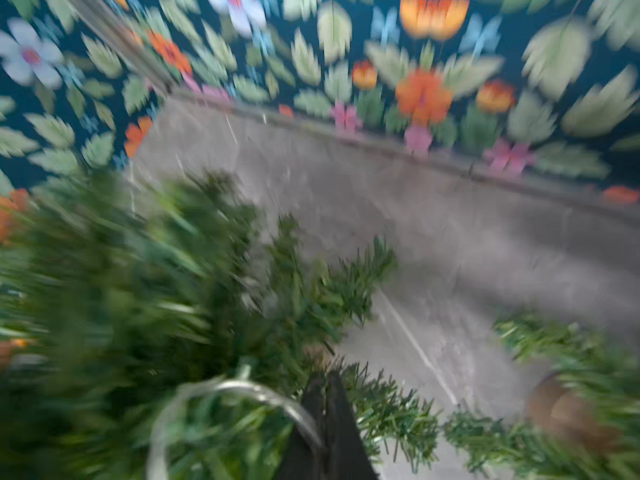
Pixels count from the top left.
Query: Does point 452,386 appear closer to the camera than point 34,191 in this picture?
Result: Yep
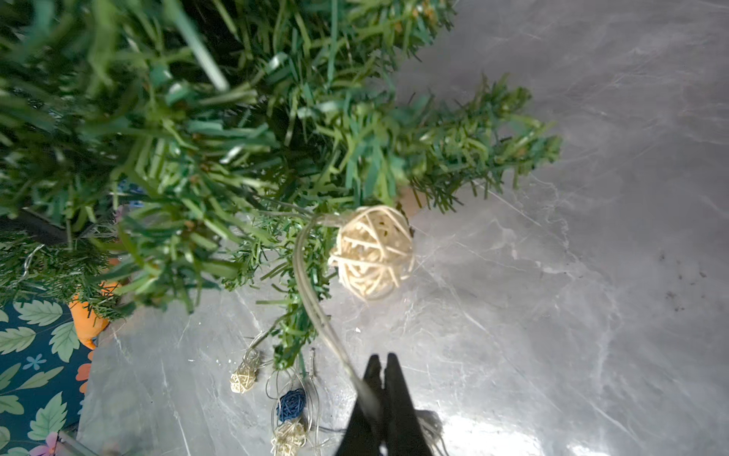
Query: Does point 204,404 appear closer to the camera than point 634,237 in this picture?
Result: Nope
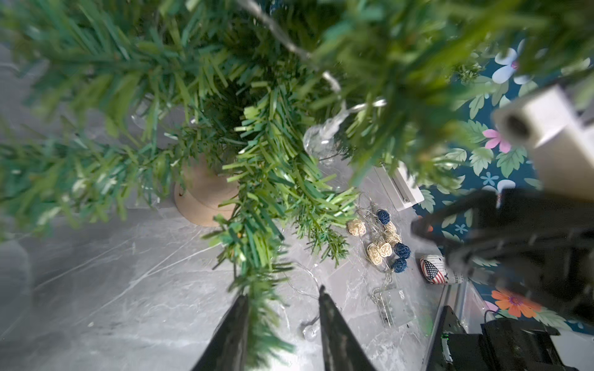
Query: Does point 168,271 appear closer to the camera than point 429,274 in this picture?
Result: Yep
